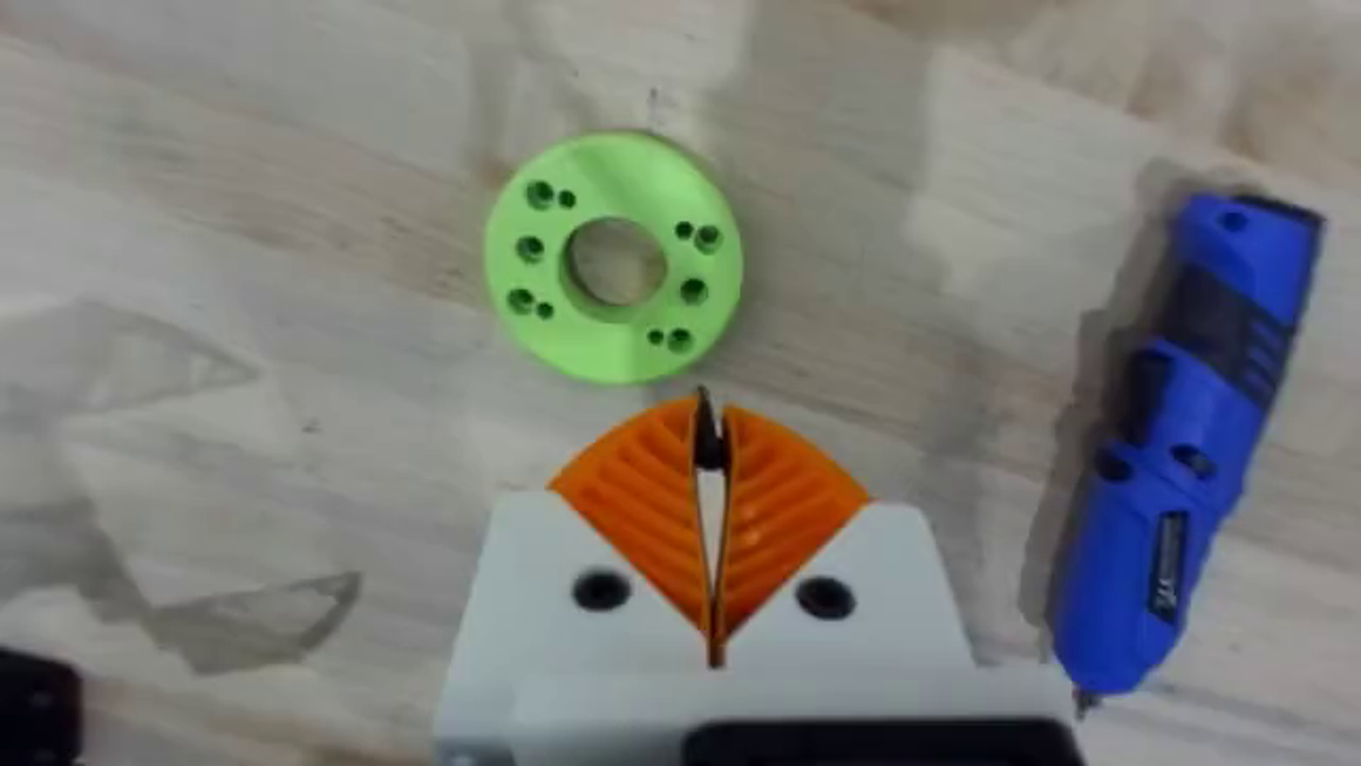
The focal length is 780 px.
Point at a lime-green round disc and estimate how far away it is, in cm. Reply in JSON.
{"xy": [602, 177], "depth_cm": 25.6}
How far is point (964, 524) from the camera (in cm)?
33.8
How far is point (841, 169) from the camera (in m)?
0.274
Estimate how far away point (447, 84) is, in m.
0.262
